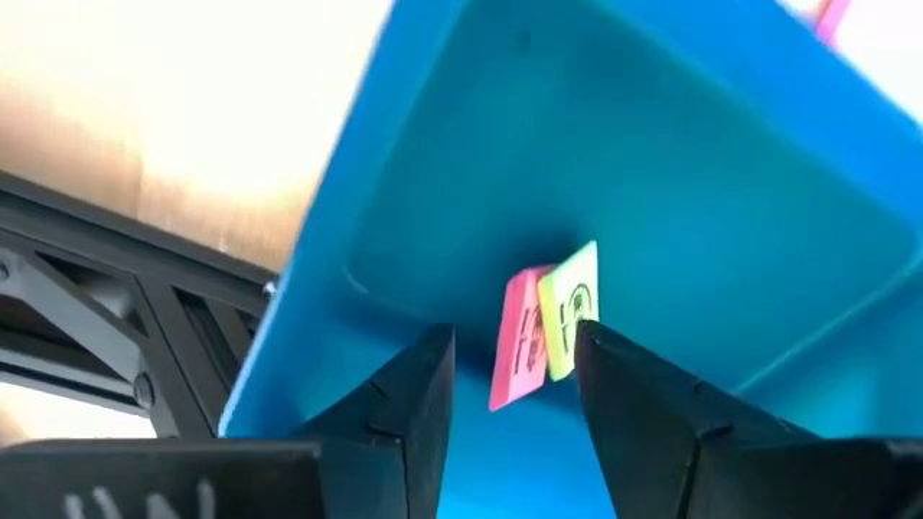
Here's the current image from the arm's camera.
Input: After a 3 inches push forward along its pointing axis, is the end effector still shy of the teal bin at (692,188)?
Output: no
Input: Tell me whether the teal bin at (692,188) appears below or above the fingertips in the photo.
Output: above
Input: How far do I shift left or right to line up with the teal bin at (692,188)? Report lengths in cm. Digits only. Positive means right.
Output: 5.9
